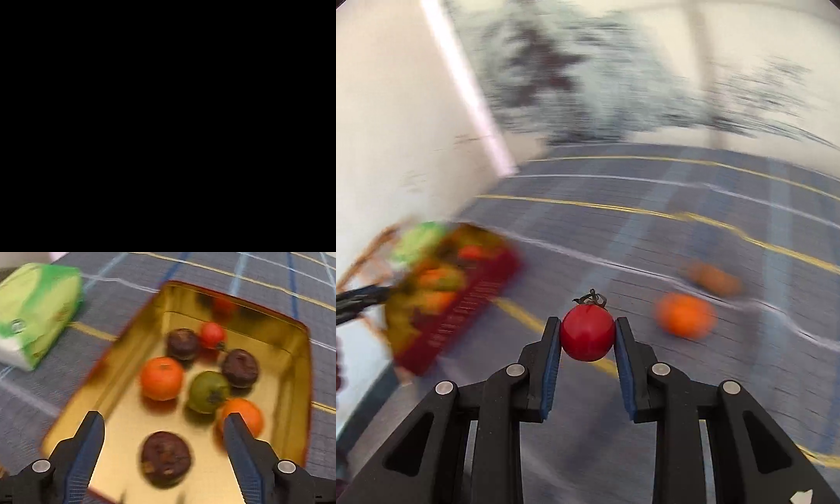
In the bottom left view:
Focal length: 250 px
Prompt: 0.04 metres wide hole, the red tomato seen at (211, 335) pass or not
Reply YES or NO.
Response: YES

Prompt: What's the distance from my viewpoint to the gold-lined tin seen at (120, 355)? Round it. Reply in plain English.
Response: The depth of the gold-lined tin seen at (120, 355) is 24 centimetres.

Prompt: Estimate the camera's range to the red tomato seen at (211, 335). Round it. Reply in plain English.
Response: From the lens, the red tomato seen at (211, 335) is about 26 centimetres away.

